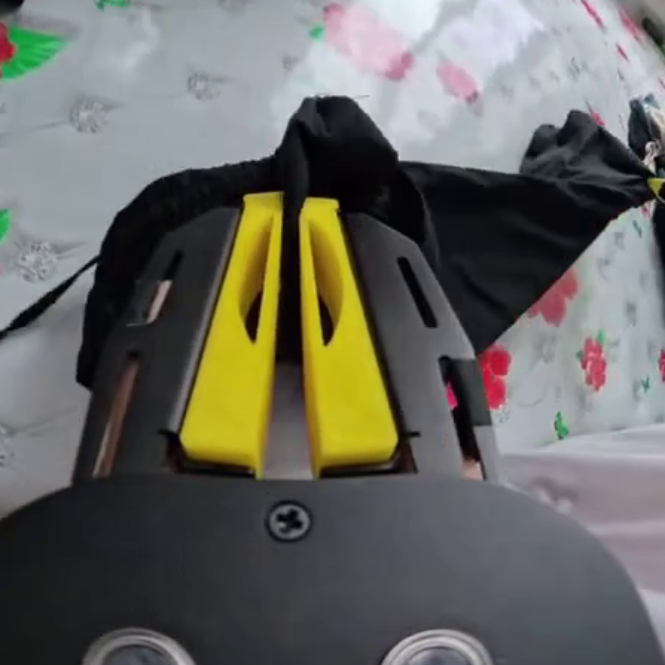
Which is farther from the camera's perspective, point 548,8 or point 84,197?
point 548,8

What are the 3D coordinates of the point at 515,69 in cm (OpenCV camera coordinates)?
(41.4, -53.1, 72.6)

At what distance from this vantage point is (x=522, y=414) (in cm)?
58.0

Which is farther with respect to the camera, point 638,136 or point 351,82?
point 638,136

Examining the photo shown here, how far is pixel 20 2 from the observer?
0.279 metres

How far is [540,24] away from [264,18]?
89.3cm

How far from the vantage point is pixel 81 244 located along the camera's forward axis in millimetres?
337

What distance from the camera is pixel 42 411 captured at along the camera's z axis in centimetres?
30.7

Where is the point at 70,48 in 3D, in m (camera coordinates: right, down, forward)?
(-0.292, -0.291, 0.323)

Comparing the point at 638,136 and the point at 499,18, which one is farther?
the point at 638,136

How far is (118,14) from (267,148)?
0.255 meters

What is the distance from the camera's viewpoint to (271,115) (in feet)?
1.446

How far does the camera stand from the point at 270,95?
44.2 centimetres

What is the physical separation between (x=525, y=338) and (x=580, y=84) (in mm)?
818

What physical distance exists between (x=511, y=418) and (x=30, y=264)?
60.0 cm

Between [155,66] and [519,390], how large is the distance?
0.640 meters

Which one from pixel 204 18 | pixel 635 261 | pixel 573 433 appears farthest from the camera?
pixel 635 261

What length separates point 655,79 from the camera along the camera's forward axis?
1400 mm

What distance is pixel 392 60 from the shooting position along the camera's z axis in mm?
550

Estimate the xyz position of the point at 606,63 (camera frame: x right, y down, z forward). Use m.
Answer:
(0.985, -0.827, 1.056)

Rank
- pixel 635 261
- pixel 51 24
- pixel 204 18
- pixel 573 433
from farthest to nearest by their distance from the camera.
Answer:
pixel 635 261
pixel 573 433
pixel 204 18
pixel 51 24

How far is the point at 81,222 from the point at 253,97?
0.824ft

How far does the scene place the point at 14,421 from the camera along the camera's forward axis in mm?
294
